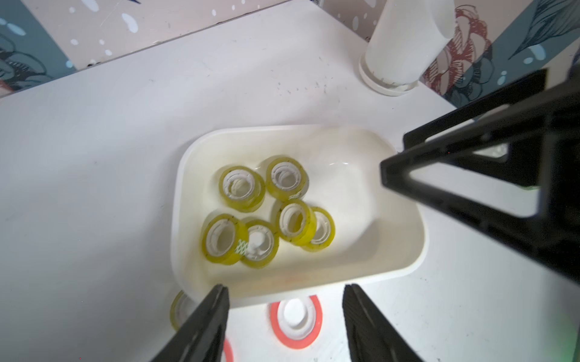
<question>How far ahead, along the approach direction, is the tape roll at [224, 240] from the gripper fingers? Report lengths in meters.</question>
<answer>0.104 m</answer>
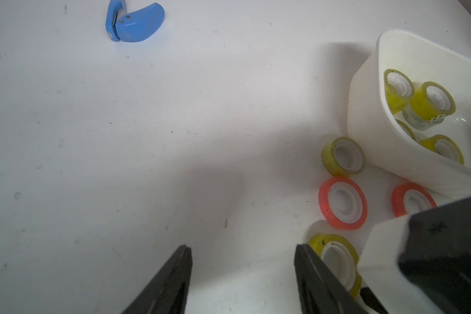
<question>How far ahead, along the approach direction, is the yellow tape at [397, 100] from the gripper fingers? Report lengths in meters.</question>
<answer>0.164 m</answer>
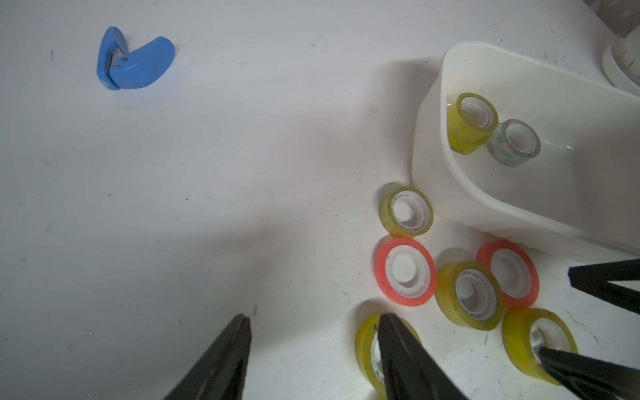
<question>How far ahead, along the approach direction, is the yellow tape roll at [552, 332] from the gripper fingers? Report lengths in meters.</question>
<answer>0.054 m</answer>
